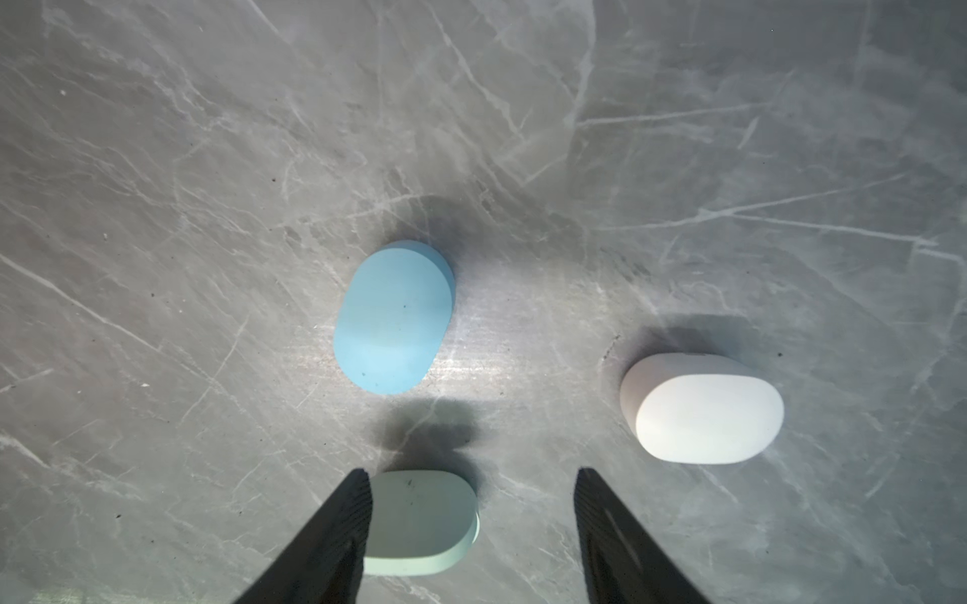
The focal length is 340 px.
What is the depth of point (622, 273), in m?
0.146
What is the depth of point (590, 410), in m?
0.167
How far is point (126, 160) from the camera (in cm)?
13.9
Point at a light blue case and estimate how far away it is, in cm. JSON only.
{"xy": [394, 318], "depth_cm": 12.8}
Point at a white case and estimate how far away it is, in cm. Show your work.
Location: (703, 413)
Edges: (700, 464), (703, 354)
Span in pixels = sqrt((703 - 700)**2 + (464 - 354)**2) = 110 px
Real span ~ 4.4 cm
Depth = focal length * real span / span in pixels = 340 * 4.4 / 110 = 13.6 cm
